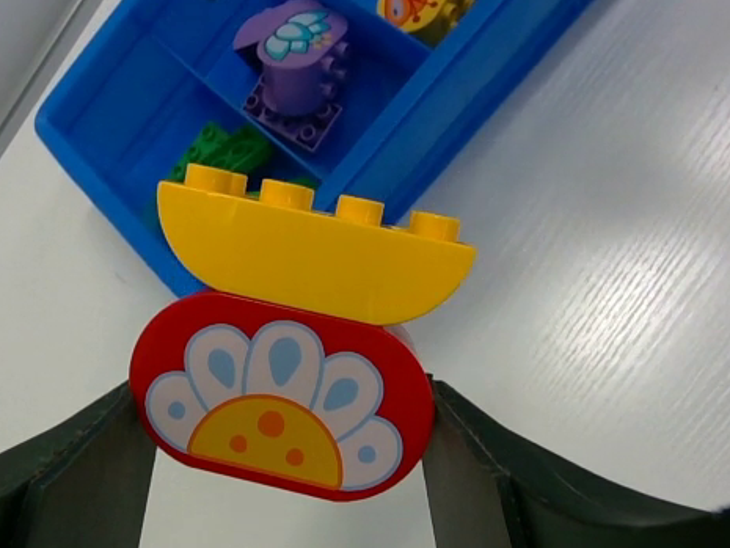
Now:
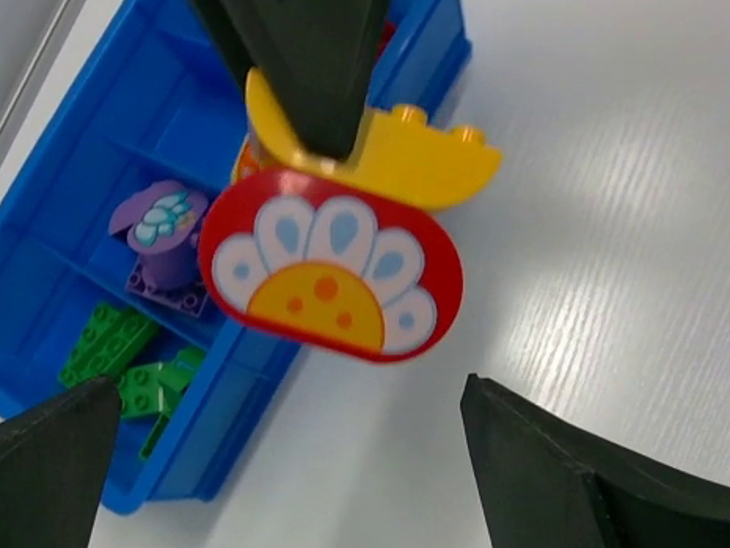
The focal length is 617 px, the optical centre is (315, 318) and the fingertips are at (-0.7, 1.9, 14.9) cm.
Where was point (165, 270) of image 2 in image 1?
[290, 91]
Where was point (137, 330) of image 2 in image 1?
[245, 155]
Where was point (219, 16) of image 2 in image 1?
out of view
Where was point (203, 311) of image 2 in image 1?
[319, 147]
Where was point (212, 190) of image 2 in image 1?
[358, 12]
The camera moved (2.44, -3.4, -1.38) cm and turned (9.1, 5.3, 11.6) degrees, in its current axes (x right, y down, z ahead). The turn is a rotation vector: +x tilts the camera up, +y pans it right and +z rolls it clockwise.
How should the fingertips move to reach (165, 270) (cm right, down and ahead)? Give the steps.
In image 1: (290, 91)
Lens distortion: small
With the camera's turn undone = (290, 91) rotated by (-9.1, -5.3, -11.6) degrees = (201, 209)
Parallax in y = 209 - 270 = -61 px
Pixels from centre = 209 - 318 = -109 px
Depth = (focal length · move down - pixels from centre · move ahead) / parallax = (617 · (-3.4) - (-109) · (-1.38)) / (-61) = (-2097.8 - 150.42) / (-61) = -2248.22 / (-61) = 36.9 cm
Right of the camera = (x - centre x) · depth / focal length = (165 - 315) · 36.9 / 617 = -9.0 cm
Down from the camera = (y - centre y) · depth / focal length = (270 - 318) · 36.9 / 617 = -2.9 cm
From the fingertips = (right, down, depth) - fingertips = (-9.0, -2.9, 36.9) - (-0.7, 1.9, 14.9) = (-8.3, -4.8, 22.0) cm
Between the fingers? no
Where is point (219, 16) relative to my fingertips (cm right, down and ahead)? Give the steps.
In image 1: out of view, so can't triangulate
Depth ≈ 16.8 cm
Right of the camera = (x - centre x) · depth / focal length = (219 - 315) · 16.8 / 617 = -2.6 cm
Down from the camera = (y - centre y) · depth / focal length = (16 - 318) · 16.8 / 617 = -8.2 cm
From the fingertips = (right, down, depth) - fingertips = (-2.6, -8.2, 16.8) - (-0.7, 1.9, 14.9) = (-1.9, -10.1, 1.9) cm
Between the fingers? no
